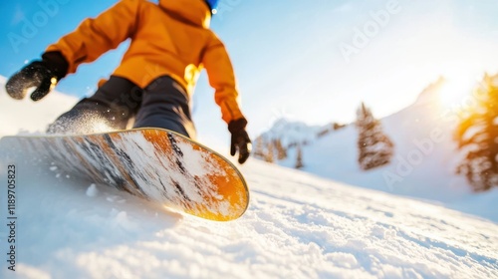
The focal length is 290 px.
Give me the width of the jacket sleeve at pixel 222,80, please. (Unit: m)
0.15
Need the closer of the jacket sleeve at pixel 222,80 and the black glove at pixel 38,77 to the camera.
black glove
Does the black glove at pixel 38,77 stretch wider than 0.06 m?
yes
